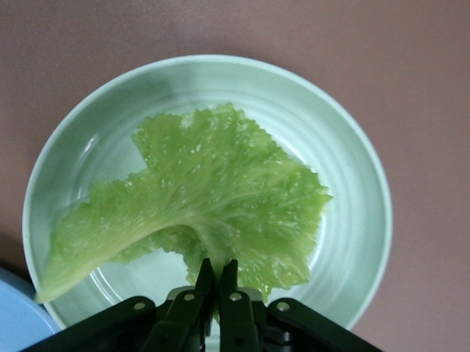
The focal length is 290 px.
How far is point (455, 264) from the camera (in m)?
0.198
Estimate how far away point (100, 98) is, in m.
0.140
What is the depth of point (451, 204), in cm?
18.7
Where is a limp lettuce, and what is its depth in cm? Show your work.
Position in the image: (219, 194)
Opposite edges: (79, 203), (328, 198)
Size in pixels = √((328 - 79)² + (203 - 198)²) = 249 px
Physical size ≈ 13.7 cm
Distance from the camera = focal length × physical size / size in pixels = 290 × 13.7 / 249 = 16.0 cm
